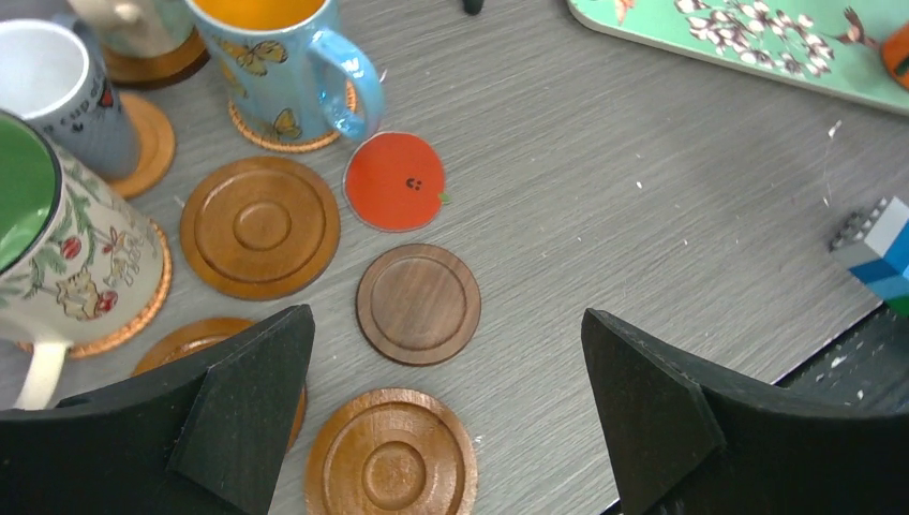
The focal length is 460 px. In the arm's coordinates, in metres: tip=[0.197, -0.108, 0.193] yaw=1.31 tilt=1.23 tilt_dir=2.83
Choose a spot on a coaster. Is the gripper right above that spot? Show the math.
Coaster: pixel (392, 458)
Spot straight below the gripper: (412, 377)
Error right in the picture ≈ -0.011 m
Error up in the picture ≈ -0.053 m
Picture right, in the arm's axes = (cos(yaw), sin(yaw)) = (cos(1.31), sin(1.31)) = (0.258, 0.966)
Picture up, in the arm's axes = (-sin(yaw), cos(yaw)) = (-0.966, 0.258)
Move = error right × picture right + error up × picture up = -0.011 × (0.258, 0.966) + (-0.053) × (-0.966, 0.258) = (0.048, -0.024) m
New position = tip + move = (0.197, -0.108) + (0.048, -0.024) = (0.245, -0.132) m
Length of the move = √(0.048² + (-0.024)²) = 0.054 m
Lined up (within 0.02 m)? 0.054 ≥ 0.02, so no
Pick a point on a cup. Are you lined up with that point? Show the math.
Cup: pixel (84, 254)
Spot straight below the gripper: (412, 377)
Error right in the picture ≈ -0.171 m
Error up in the picture ≈ 0.048 m
Picture right, in the arm's axes = (cos(yaw), sin(yaw)) = (cos(1.31), sin(1.31)) = (0.258, 0.966)
Picture up, in the arm's axes = (-sin(yaw), cos(yaw)) = (-0.966, 0.258)
Move = error right × picture right + error up × picture up = -0.171 × (0.258, 0.966) + 0.048 × (-0.966, 0.258) = (-0.090, -0.153) m
New position = tip + move = (0.197, -0.108) + (-0.090, -0.153) = (0.107, -0.261) m
Length of the move = √((-0.090)² + (-0.153)²) = 0.178 m
Lined up (within 0.02 m)? 0.178 ≥ 0.02, so no
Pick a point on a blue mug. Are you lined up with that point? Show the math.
Blue mug: pixel (288, 61)
Spot straight below the gripper: (412, 377)
Error right in the picture ≈ -0.082 m
Error up in the picture ≈ 0.169 m
Picture right, in the arm's axes = (cos(yaw), sin(yaw)) = (cos(1.31), sin(1.31)) = (0.258, 0.966)
Picture up, in the arm's axes = (-sin(yaw), cos(yaw)) = (-0.966, 0.258)
Move = error right × picture right + error up × picture up = -0.082 × (0.258, 0.966) + 0.169 × (-0.966, 0.258) = (-0.184, -0.036) m
New position = tip + move = (0.197, -0.108) + (-0.184, -0.036) = (0.013, -0.144) m
Length of the move = √((-0.184)² + (-0.036)²) = 0.187 m
Lined up (within 0.02 m)? 0.187 ≥ 0.02, so no
